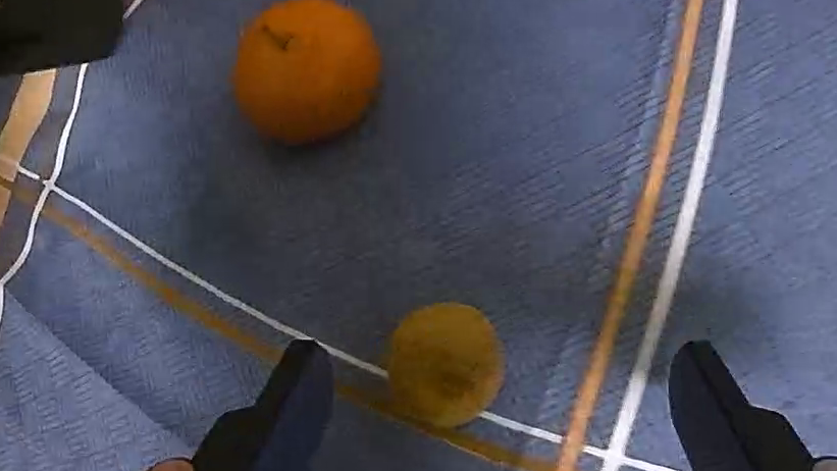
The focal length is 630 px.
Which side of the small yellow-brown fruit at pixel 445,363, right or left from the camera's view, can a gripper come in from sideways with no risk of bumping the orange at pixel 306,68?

right

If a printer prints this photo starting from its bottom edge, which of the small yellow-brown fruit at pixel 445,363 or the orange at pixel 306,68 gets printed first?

the small yellow-brown fruit

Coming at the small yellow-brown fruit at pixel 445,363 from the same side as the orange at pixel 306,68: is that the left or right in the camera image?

left

